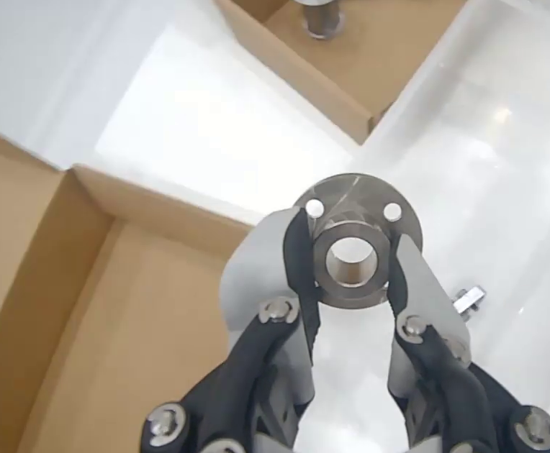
closer to camera: the flange at pixel (354, 195) or the surface at (292, 371)?
The surface at (292, 371)
How far is the flange at pixel (354, 195) to the surface at (461, 96)?
0.277 metres
Could you tell me how far apart the surface at (292, 371) and the surface at (149, 146) really are?
0.366 metres
distance camera the surface at (461, 96)
0.331 metres
Guess how far the surface at (178, 257) is from the lens.
0.371 metres
Depth check: which is nearer the camera, the surface at (102, 255) or the surface at (395, 249)?
The surface at (395, 249)
Out of the surface at (149, 146) and the surface at (410, 366), which one is the farther away?
The surface at (149, 146)
